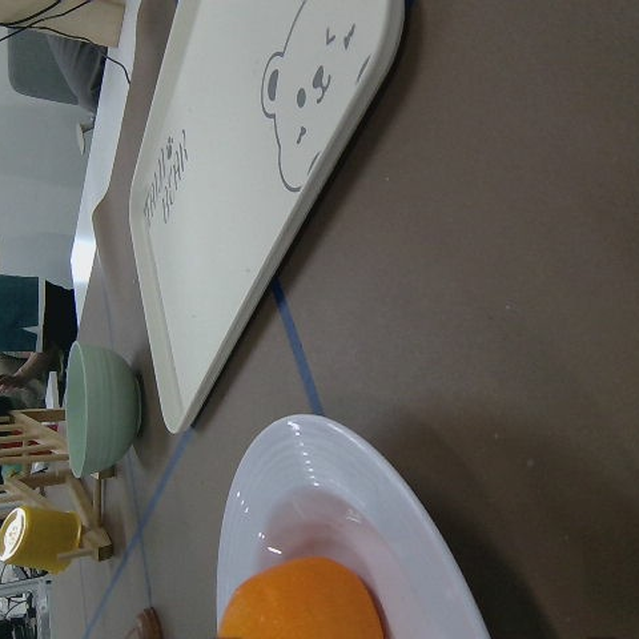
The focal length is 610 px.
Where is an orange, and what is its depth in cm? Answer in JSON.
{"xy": [313, 598], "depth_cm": 23.9}
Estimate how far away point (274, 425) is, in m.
0.268
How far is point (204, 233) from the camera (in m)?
0.451
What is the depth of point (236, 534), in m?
0.313
